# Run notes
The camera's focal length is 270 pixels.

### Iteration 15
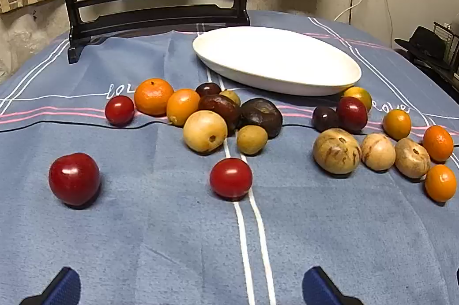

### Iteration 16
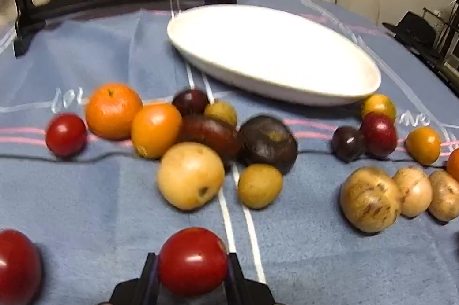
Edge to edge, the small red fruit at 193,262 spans one inch.
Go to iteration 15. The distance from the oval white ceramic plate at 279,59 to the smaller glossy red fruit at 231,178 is twelve inches.
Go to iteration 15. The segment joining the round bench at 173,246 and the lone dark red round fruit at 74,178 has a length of three inches.
